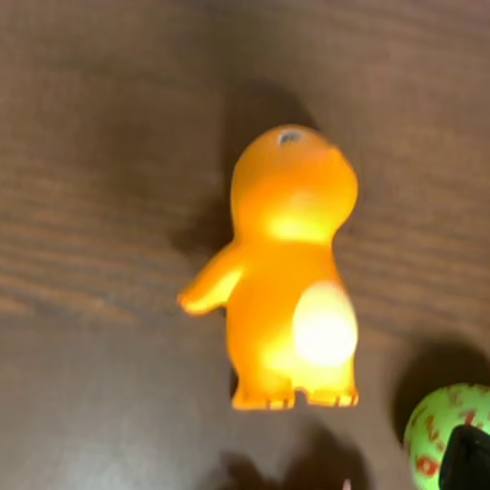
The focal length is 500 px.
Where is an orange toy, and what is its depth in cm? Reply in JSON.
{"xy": [271, 277], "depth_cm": 23.3}
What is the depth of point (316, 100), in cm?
30.9
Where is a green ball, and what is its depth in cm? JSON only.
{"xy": [461, 405], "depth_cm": 24.9}
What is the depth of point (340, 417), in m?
0.294
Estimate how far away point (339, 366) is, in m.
0.231
